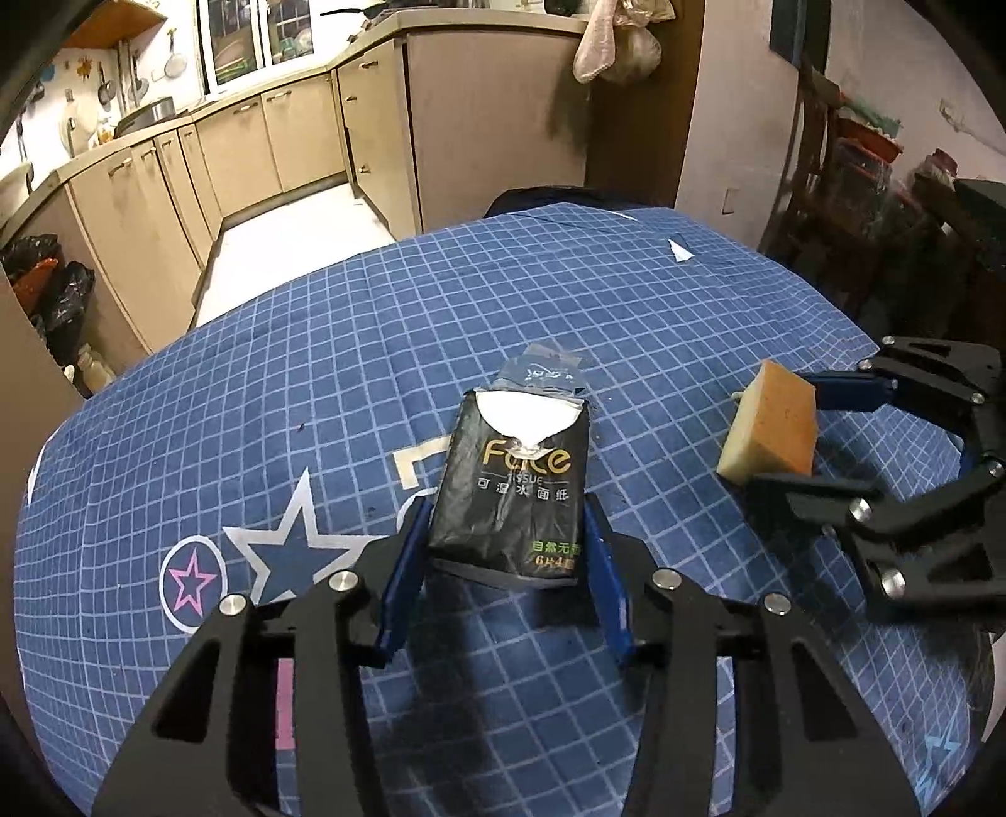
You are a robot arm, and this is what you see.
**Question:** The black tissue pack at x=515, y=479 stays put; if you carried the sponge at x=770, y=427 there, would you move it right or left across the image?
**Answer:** left

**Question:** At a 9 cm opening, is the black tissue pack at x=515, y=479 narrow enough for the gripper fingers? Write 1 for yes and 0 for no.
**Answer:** 1

